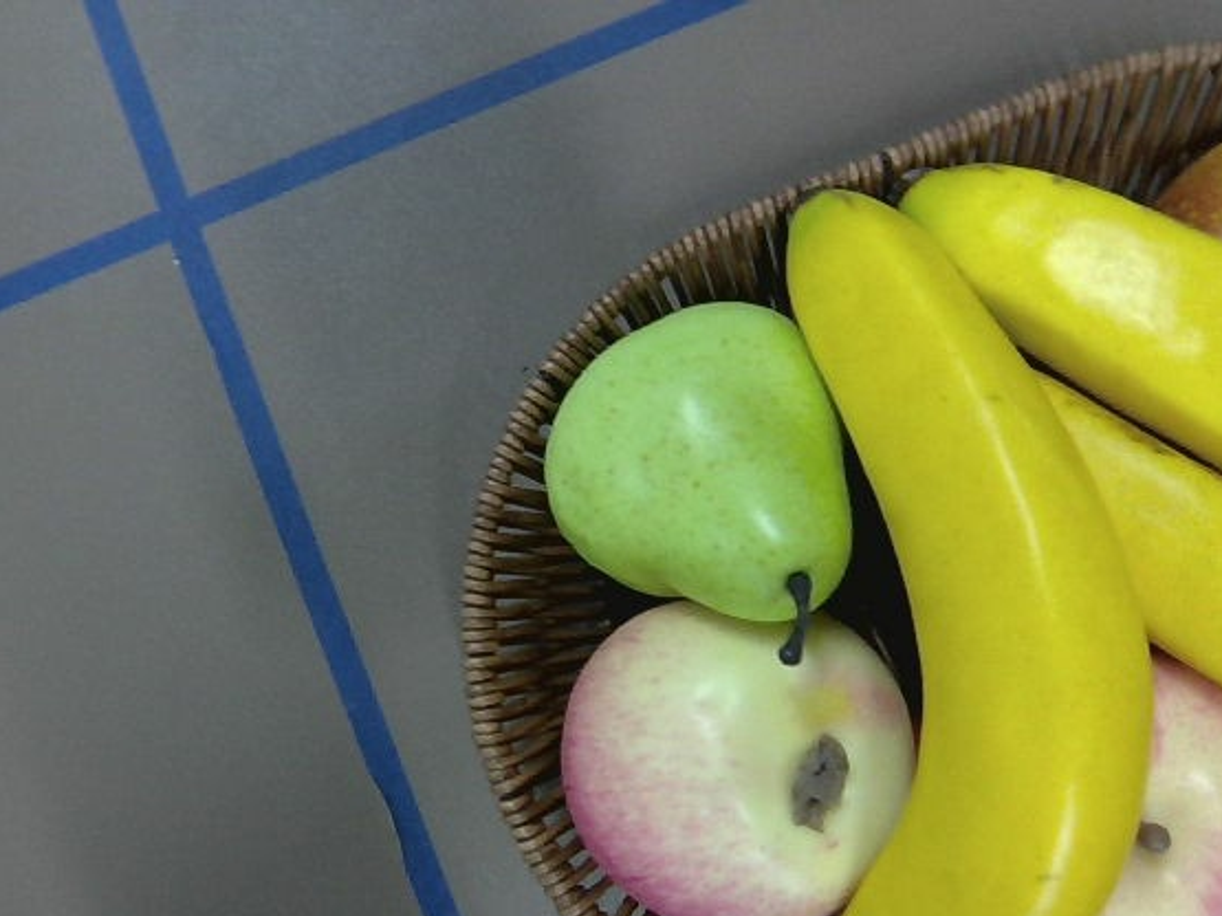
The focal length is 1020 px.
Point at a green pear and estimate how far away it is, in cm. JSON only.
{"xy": [692, 456], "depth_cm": 22.3}
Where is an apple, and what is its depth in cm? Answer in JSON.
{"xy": [736, 780], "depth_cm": 21.7}
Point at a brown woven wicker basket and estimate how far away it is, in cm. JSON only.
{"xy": [1119, 126], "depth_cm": 27.3}
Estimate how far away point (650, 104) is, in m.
0.306
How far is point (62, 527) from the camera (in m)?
0.309
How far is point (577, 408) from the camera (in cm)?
24.3
